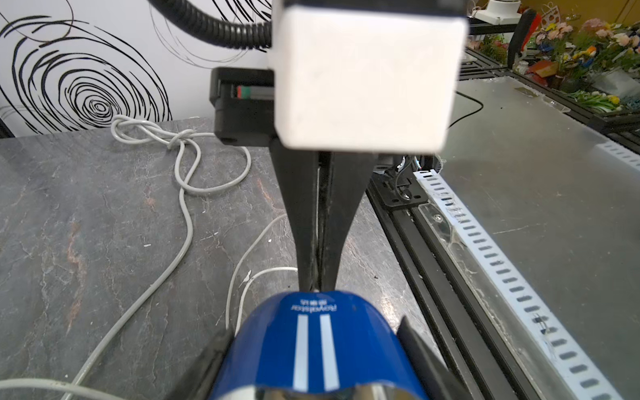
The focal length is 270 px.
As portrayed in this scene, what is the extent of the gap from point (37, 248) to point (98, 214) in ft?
0.245

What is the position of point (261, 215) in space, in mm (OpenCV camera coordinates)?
(-87, 21, 399)

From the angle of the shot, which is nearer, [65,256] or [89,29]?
[65,256]

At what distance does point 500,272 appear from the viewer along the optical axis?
13.10 inches

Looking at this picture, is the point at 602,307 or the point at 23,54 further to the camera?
the point at 23,54

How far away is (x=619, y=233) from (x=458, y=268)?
0.241 meters

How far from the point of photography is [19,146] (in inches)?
20.69

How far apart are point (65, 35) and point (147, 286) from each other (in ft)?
1.736

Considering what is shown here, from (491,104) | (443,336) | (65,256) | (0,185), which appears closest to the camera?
(443,336)

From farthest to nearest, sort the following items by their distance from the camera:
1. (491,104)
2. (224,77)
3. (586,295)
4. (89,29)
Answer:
(491,104) > (89,29) > (586,295) > (224,77)

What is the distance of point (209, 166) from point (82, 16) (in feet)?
1.232

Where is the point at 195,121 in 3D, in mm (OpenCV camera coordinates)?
(-280, -166, 593)

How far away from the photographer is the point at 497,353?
0.908ft

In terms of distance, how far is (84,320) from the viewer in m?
0.294

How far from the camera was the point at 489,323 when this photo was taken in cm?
29.4

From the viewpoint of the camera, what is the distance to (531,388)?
256 mm

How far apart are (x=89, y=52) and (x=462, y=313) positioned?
77.7 centimetres

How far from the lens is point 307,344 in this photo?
69 millimetres

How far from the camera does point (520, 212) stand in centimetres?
39.9

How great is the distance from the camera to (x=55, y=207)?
0.410 meters

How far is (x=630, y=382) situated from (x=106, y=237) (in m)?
0.600

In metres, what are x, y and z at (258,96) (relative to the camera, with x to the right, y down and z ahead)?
(-0.026, -0.041, 0.112)

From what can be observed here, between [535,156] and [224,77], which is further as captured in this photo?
[535,156]
